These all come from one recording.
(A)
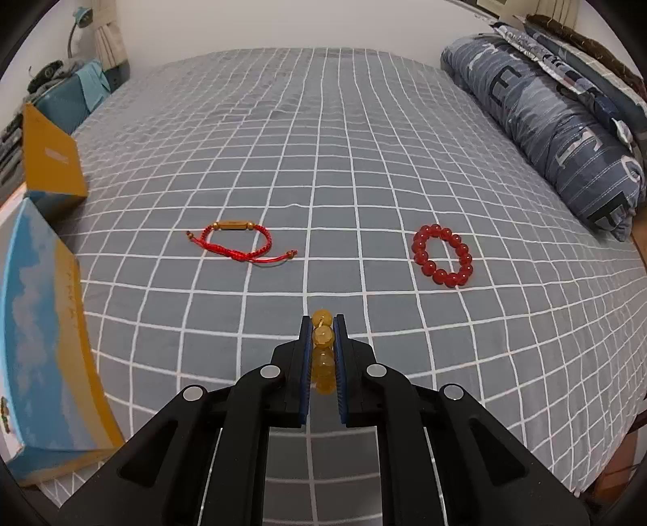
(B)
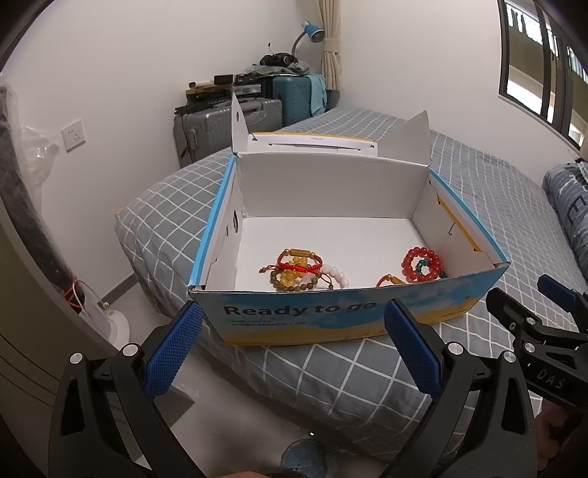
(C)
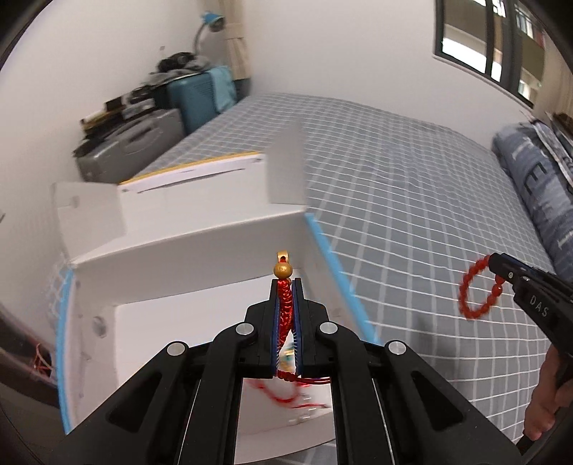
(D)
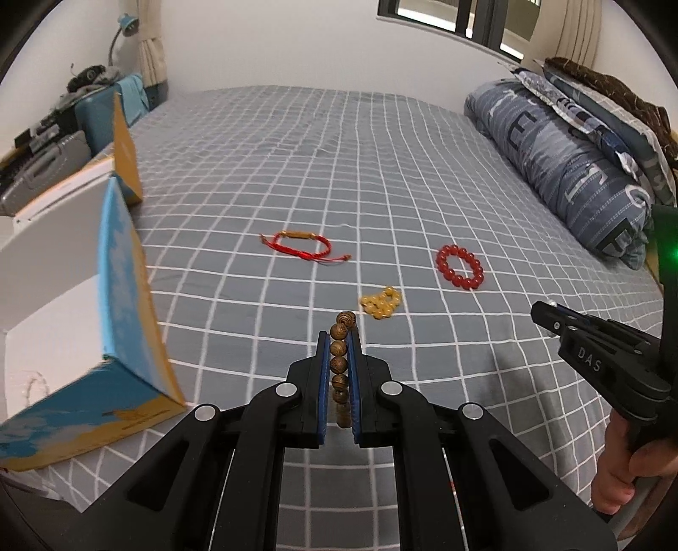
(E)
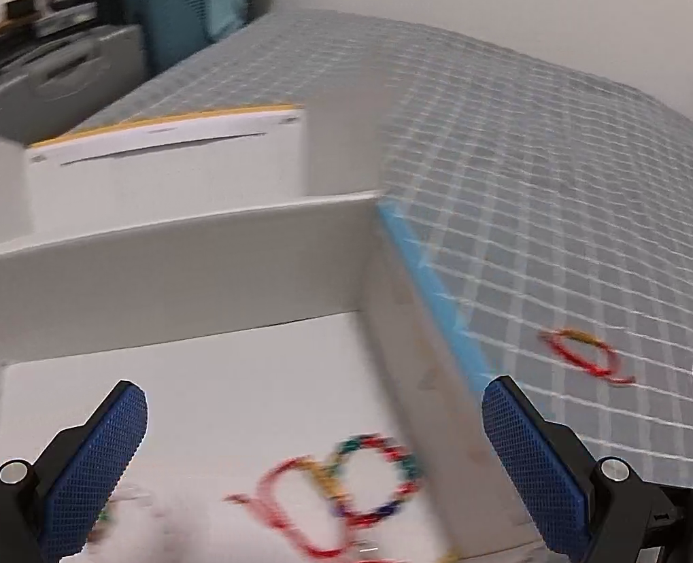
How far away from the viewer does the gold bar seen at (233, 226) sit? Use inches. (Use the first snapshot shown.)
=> 9
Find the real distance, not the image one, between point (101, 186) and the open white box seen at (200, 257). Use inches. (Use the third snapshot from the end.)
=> 11
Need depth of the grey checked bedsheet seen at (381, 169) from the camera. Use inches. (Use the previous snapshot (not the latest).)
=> 21
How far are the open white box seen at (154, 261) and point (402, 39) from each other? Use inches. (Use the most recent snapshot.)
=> 37
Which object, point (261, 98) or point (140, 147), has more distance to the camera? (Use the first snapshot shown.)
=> point (261, 98)
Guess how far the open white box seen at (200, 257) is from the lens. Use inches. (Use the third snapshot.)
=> 10
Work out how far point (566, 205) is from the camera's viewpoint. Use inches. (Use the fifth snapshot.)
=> 22
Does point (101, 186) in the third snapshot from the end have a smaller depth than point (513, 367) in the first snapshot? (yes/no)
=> no
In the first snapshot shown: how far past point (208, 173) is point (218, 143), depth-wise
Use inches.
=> 2
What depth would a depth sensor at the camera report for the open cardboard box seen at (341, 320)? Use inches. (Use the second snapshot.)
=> 7
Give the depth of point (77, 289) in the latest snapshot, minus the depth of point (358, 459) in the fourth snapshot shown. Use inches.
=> 3
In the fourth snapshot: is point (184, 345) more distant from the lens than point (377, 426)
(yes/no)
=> yes
